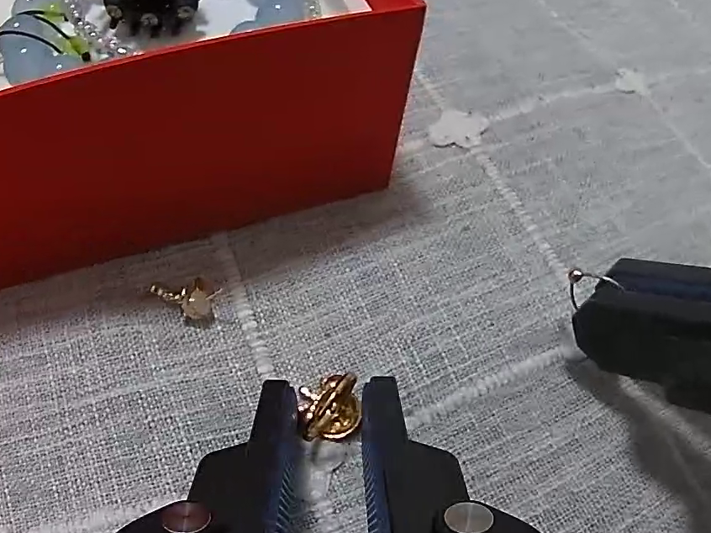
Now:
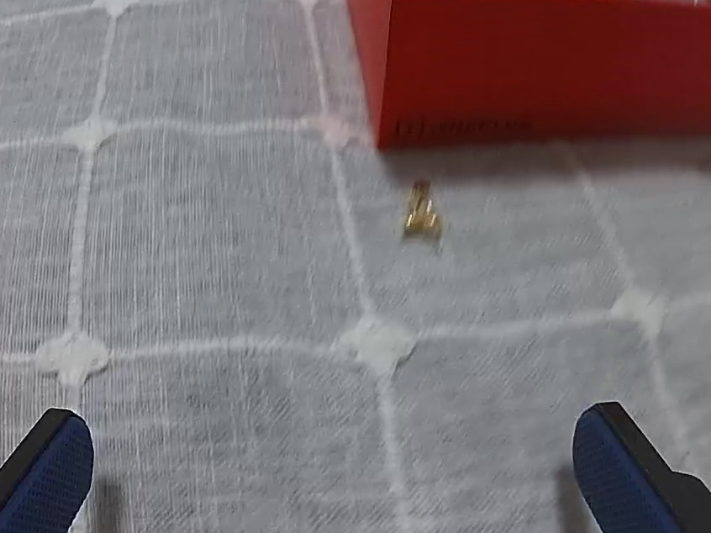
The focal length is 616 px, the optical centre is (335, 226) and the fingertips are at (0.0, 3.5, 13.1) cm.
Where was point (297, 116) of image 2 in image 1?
out of view
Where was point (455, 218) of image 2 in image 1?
out of view
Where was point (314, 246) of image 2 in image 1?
out of view
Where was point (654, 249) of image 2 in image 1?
[13, 453]
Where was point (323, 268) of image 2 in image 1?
out of view
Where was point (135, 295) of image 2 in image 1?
out of view
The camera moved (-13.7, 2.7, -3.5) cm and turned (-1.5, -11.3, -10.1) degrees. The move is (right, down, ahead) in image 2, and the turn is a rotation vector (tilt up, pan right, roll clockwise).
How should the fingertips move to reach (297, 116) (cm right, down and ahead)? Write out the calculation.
Match in image 1: out of view, so can't triangulate
Depth ≈ 17.6 cm
Right of the camera = (x - centre x) × depth / focal length = (297 - 335) × 17.6 / 616 = -1.1 cm
Down from the camera = (y - centre y) × depth / focal length = (116 - 226) × 17.6 / 616 = -3.1 cm
Offset = (right, down, depth) - fingertips = (-1.1, -3.1, 17.6) - (0.0, 3.5, 13.1) = (-1.1, -6.6, 4.5) cm
Would the fingertips close on that exact spot? no
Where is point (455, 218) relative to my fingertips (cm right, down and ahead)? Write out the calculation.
Match in image 1: out of view, so can't triangulate
Depth ≈ 15.8 cm
Right of the camera = (x - centre x) × depth / focal length = (455 - 335) × 15.8 / 616 = 3.1 cm
Down from the camera = (y - centre y) × depth / focal length = (218 - 226) × 15.8 / 616 = -0.2 cm
Offset = (right, down, depth) - fingertips = (3.1, -0.2, 15.8) - (0.0, 3.5, 13.1) = (3.1, -3.7, 2.7) cm
Would the fingertips close on that exact spot? no
